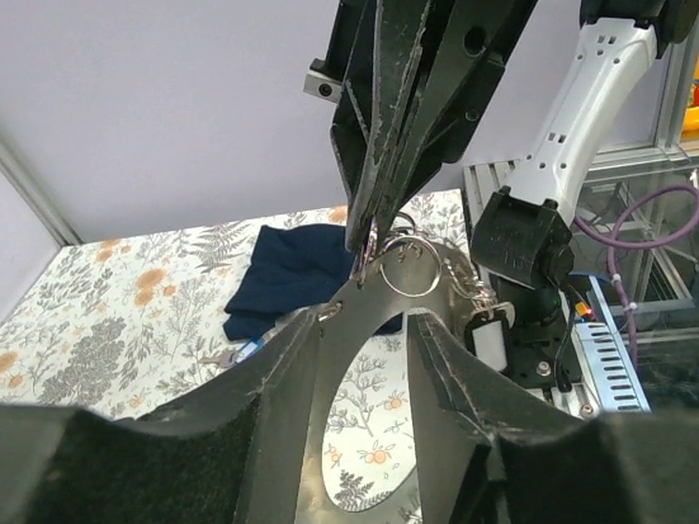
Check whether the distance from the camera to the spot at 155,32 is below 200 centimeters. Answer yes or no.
Yes.
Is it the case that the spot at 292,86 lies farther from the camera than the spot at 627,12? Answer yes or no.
Yes.
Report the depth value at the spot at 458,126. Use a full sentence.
The camera is separated from the spot at 458,126 by 21.0 centimeters.
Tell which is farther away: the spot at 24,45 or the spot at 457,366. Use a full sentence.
Of the spot at 24,45 and the spot at 457,366, the one farther from the camera is the spot at 24,45.
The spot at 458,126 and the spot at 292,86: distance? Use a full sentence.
distance from the spot at 458,126 to the spot at 292,86 is roughly 56.1 centimeters
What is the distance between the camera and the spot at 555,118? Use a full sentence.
In camera coordinates, the spot at 555,118 has a depth of 44.5 centimeters.
